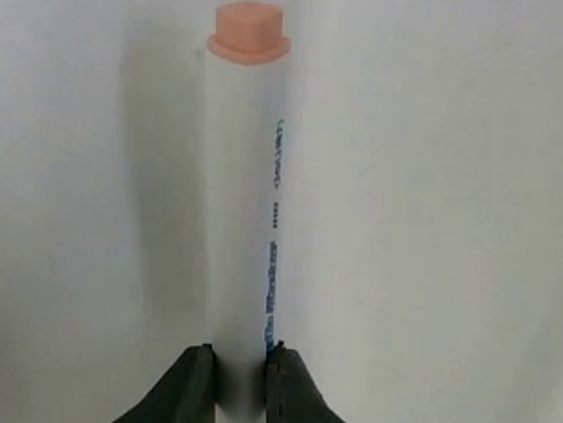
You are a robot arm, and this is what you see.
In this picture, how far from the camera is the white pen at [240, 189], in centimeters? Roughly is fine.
Relative to the camera, the white pen at [240, 189] sits at a depth of 12 cm.
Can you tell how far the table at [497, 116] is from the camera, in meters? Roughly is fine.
The camera sees the table at [497, 116] at a depth of 0.16 m.
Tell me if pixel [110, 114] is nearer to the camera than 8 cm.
no
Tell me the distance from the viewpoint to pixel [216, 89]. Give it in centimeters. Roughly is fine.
Measured from the camera, pixel [216, 89] is 11 cm away.
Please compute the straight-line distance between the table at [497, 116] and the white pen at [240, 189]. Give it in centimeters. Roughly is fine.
In the real scene, the table at [497, 116] and the white pen at [240, 189] are separated by 7 cm, point to point.
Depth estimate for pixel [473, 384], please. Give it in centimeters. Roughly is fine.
Pixel [473, 384] lies at roughly 19 cm from the camera.
